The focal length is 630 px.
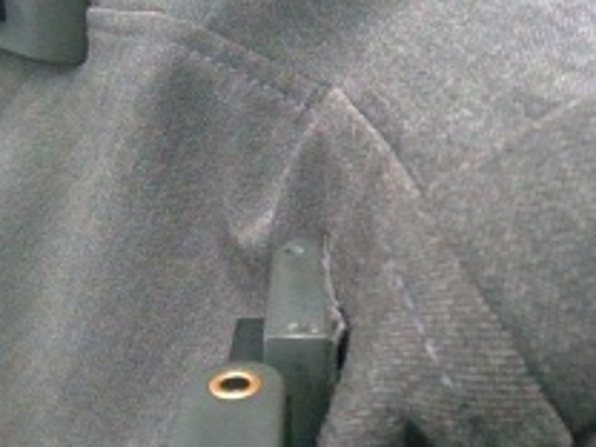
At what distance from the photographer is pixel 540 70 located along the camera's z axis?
0.07m

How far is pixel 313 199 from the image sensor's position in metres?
0.10

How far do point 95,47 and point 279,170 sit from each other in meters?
0.07

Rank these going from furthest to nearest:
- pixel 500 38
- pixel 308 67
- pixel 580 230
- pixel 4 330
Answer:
pixel 4 330
pixel 308 67
pixel 500 38
pixel 580 230

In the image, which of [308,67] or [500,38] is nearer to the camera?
[500,38]

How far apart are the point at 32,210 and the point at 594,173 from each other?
145 mm

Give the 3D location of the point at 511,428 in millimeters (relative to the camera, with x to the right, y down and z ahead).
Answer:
(21, 20, 60)

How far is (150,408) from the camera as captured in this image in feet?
0.47

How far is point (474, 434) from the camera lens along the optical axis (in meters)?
0.06

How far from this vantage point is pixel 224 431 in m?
0.06

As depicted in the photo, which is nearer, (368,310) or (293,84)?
(368,310)

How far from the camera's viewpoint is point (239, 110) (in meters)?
0.13

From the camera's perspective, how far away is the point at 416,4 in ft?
0.32

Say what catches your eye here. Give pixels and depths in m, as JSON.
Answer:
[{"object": "cloth", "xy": [522, 164], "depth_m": 0.066}]

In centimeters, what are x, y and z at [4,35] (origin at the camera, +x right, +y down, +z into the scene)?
(-7.2, -4.6, 15.9)

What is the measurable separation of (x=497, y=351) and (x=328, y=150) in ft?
0.16

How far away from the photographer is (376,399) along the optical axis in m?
0.07

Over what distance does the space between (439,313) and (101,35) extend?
126 mm
